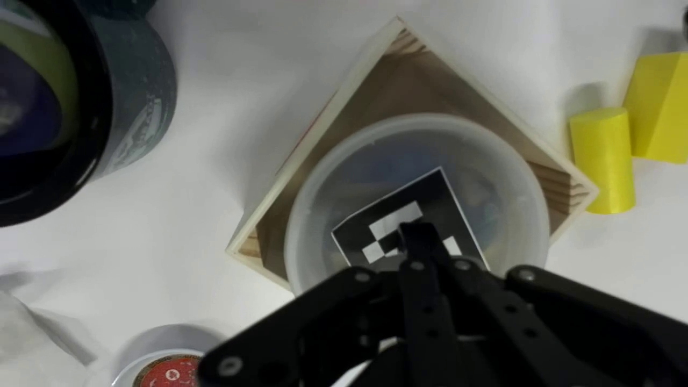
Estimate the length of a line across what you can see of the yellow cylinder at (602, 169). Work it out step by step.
Physical span ≈ 6.6 cm
Opposite edges: (596, 109), (608, 214)
Span in the image = √((608 - 596)² + (214 - 109)²) = 106 px
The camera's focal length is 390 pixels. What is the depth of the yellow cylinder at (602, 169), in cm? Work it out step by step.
Depth = focal length × physical span / span in the image = 390 × 6.6 / 106 = 24.3 cm
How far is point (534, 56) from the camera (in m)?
0.24
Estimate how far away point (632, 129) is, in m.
0.24
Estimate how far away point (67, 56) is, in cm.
12.9
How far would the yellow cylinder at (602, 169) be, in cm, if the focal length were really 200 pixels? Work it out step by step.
Depth = focal length × physical span / span in the image = 200 × 6.6 / 106 = 12.5 cm
